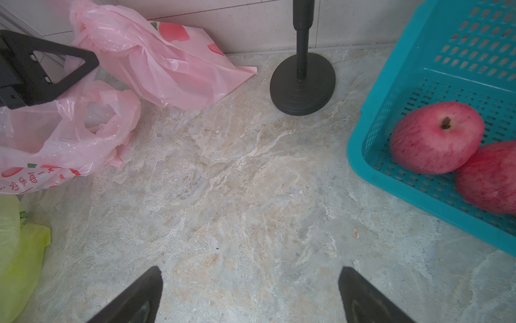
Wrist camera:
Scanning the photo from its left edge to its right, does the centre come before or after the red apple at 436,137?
Before.
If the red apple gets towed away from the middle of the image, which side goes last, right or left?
Left.
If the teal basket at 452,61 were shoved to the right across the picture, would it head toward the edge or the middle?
The edge.
